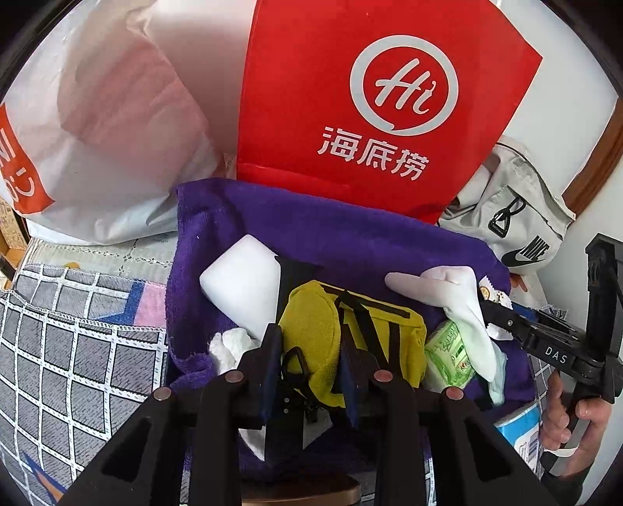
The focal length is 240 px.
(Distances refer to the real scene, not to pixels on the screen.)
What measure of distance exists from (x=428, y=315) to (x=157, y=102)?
280 millimetres

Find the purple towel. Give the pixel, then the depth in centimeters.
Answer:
(349, 241), 22.2 centimeters

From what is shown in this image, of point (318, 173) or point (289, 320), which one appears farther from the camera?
point (318, 173)

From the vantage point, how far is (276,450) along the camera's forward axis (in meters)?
0.10

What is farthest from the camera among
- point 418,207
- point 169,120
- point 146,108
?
point 418,207

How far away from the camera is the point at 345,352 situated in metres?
0.10

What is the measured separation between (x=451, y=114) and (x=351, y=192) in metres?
0.12

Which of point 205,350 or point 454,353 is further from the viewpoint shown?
point 454,353

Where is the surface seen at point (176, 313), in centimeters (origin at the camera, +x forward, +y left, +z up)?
(12.4, 7.7, -2.5)

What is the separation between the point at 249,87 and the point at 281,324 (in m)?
0.16

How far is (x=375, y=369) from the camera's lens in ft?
0.27

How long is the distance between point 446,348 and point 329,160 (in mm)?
182

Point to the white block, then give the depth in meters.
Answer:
(241,285), 0.145 meters

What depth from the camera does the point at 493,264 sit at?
23.5 centimetres

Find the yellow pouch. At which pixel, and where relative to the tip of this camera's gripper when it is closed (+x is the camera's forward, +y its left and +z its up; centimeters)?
[314,331], offset (-2.0, -0.3, 0.6)

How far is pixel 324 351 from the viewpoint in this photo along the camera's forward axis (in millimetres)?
103

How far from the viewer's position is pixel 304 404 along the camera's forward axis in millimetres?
116

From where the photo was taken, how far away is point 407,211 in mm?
227

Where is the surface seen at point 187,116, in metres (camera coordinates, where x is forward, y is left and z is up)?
(0.133, 0.089, 0.114)

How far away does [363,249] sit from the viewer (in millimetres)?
226
